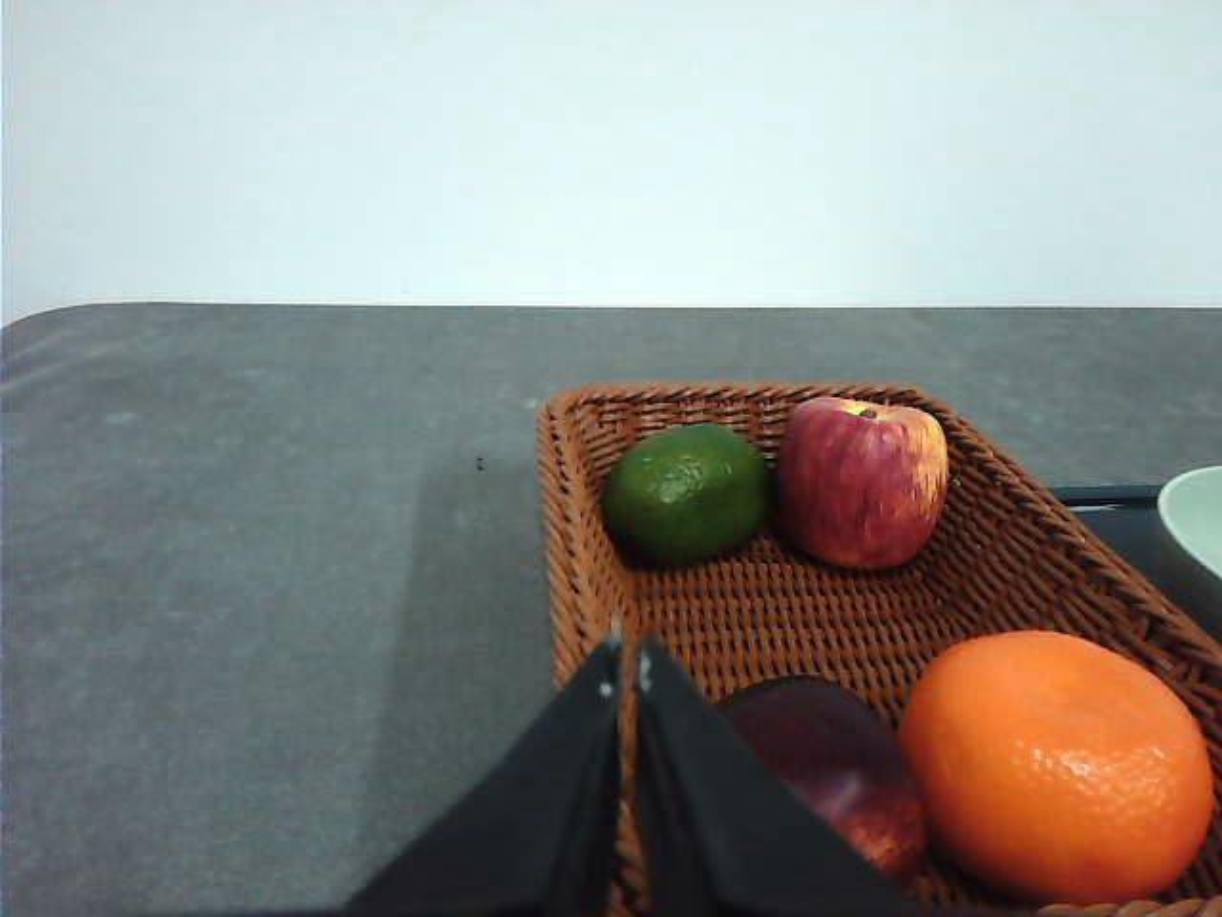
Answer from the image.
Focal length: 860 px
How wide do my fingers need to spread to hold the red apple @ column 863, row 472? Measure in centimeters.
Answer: 6.7cm
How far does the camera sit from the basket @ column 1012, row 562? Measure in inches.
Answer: 13.2in
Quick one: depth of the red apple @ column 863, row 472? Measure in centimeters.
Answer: 34.4cm
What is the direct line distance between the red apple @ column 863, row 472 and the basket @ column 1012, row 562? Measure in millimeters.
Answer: 65mm
